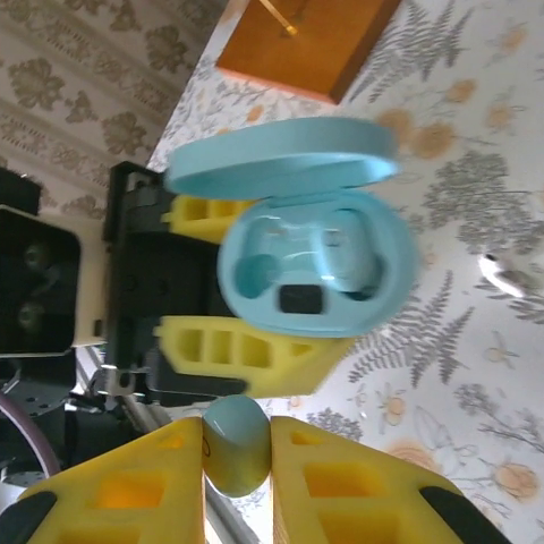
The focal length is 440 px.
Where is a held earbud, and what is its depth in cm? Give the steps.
Pixel: (236, 440)
Edge pixels: (235, 395), (239, 496)
Apparent span = sqrt((239 - 235)^2 + (496 - 395)^2) = 101 px
Actual span: about 2.0 cm
Distance from the camera = focal length * actual span / apparent span = 440 * 2.0 / 101 = 8.7 cm
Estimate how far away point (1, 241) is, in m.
0.12
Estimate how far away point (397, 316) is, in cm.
30.2
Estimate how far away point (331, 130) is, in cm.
8.9
